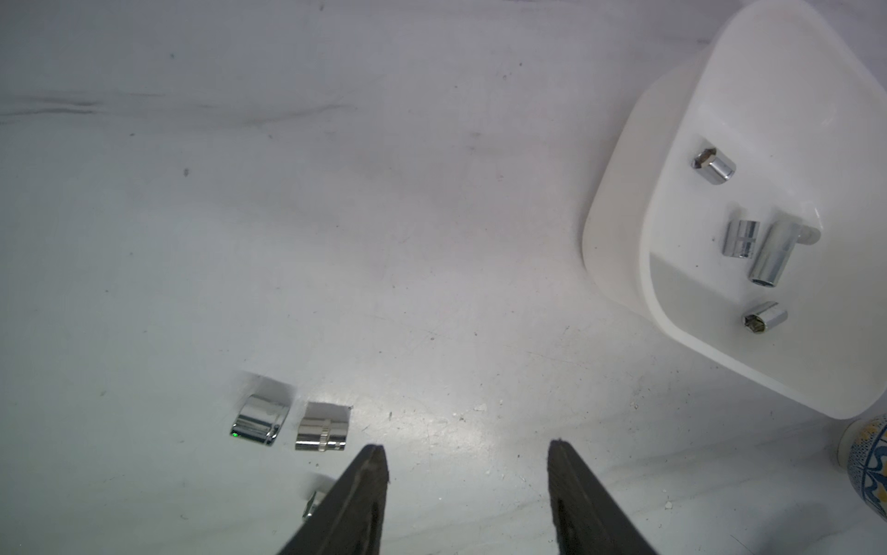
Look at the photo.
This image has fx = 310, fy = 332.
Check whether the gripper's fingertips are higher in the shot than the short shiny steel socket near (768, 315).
No.
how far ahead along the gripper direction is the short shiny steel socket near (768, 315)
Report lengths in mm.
144 millimeters ahead.
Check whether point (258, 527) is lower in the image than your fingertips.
Yes.
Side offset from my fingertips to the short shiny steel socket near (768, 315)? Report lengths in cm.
24.9 centimeters right.
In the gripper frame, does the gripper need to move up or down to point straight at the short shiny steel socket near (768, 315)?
It's down in the gripper's frame.
